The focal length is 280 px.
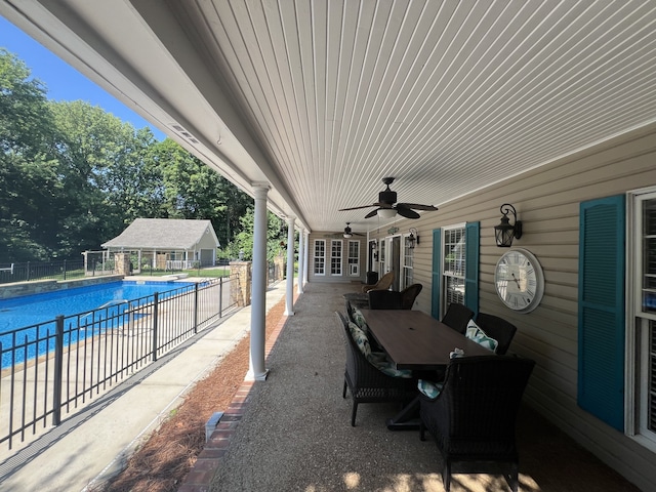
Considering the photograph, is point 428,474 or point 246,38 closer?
point 246,38

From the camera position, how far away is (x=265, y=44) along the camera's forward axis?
1.33 m

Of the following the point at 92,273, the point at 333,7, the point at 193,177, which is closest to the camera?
the point at 333,7

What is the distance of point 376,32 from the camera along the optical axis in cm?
125

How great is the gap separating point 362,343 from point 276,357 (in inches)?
71.5

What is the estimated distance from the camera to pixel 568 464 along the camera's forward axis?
2.07 m

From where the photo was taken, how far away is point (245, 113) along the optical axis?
198cm

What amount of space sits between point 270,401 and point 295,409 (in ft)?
0.98

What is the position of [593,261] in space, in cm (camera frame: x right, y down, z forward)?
(215, 13, 226)

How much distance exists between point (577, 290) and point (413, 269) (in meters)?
4.32

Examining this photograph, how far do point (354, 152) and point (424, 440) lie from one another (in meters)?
2.61

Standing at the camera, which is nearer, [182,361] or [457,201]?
[182,361]

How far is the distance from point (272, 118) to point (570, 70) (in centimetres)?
177

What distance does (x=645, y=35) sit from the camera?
1.20m

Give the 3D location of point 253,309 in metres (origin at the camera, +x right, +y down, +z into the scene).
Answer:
(-0.88, 0.75, 3.33)

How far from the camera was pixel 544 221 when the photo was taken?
284cm

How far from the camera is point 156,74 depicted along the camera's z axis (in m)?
1.25

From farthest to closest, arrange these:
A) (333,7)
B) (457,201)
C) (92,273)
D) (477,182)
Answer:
1. (92,273)
2. (457,201)
3. (477,182)
4. (333,7)

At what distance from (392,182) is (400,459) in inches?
121

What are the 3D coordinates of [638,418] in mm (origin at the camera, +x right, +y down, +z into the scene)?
(2183, 1216, 1968)

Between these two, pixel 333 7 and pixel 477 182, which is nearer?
pixel 333 7

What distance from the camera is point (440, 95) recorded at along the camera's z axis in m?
1.73

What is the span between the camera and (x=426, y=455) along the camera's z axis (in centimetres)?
206
